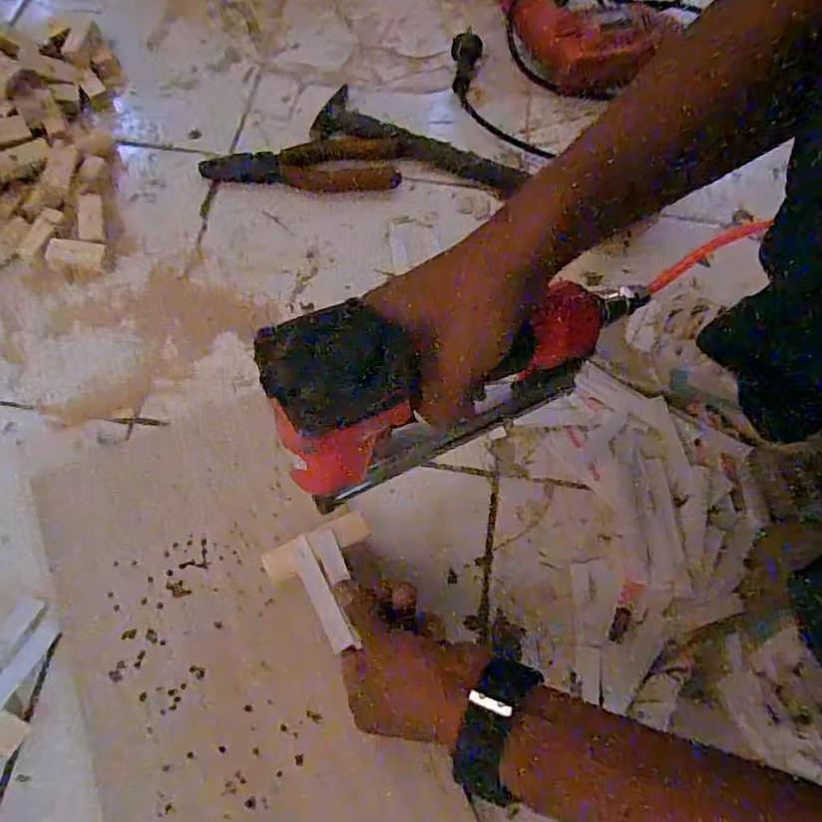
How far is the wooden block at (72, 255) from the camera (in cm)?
53.2
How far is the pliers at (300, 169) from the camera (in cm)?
59.3
